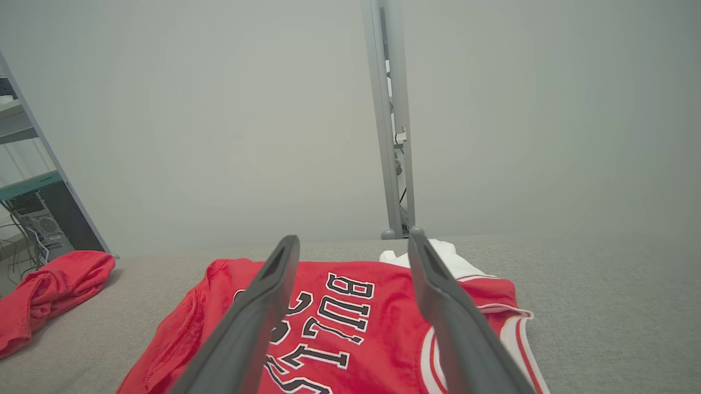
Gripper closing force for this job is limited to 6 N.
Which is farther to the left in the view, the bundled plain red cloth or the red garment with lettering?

The bundled plain red cloth

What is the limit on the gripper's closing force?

6 N

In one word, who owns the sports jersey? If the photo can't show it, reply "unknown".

Unknown

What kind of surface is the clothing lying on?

A plain greyish surface

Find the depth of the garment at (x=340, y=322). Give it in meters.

The camera is 0.26 meters from the garment at (x=340, y=322).

